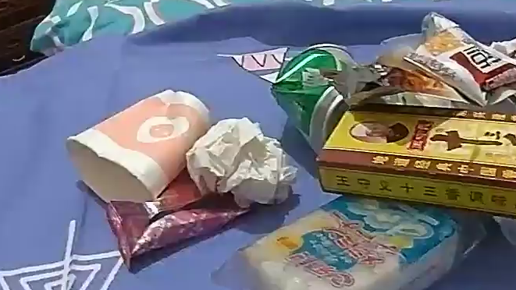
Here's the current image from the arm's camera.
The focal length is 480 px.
### Scrolling through this picture from its upper end, which of the tissue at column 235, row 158 or the red wrapper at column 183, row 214 do you come across first?
the tissue

### If the photo were rotated 90 degrees clockwise, which would be further left: the red wrapper or the tissue?
the red wrapper

